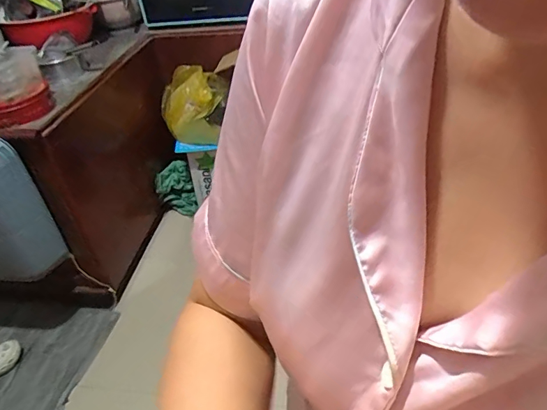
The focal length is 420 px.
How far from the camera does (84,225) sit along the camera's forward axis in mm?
1622

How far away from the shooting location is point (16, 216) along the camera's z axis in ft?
4.400

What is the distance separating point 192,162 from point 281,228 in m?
1.677

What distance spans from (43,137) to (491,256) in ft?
4.347

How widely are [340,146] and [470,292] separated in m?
0.089

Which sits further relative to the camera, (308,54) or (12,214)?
(12,214)

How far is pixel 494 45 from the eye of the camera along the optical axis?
0.160 metres

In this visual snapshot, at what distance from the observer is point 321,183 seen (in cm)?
21.8

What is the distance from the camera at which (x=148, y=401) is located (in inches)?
60.68

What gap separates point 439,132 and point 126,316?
1675 mm

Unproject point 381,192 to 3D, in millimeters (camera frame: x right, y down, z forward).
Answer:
(50, -6, 195)

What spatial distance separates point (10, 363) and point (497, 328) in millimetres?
1806

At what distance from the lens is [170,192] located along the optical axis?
6.509ft

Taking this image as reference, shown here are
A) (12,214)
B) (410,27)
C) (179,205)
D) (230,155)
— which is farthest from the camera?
(179,205)

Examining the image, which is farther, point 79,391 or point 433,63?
point 79,391

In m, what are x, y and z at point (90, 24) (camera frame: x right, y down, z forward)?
(-0.681, -0.671, 1.557)

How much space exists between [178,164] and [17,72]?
0.864 metres

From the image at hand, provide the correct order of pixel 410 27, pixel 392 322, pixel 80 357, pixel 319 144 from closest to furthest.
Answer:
pixel 410 27 → pixel 392 322 → pixel 319 144 → pixel 80 357

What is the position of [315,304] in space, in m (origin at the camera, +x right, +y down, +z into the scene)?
(0.021, 0.050, 0.215)

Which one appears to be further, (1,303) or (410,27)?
(1,303)

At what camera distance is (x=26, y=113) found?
121.0 centimetres

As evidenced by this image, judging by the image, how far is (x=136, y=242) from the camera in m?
1.972

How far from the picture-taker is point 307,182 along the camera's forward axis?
0.729 feet
